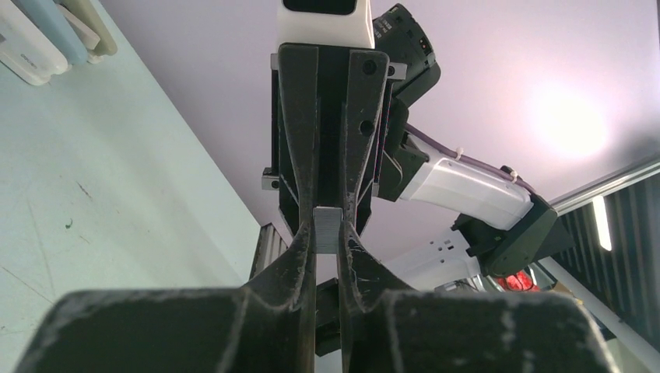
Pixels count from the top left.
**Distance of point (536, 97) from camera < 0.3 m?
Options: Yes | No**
No

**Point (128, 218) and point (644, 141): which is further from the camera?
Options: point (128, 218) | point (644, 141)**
point (644, 141)

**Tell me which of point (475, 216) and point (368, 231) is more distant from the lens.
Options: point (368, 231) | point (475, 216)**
point (368, 231)

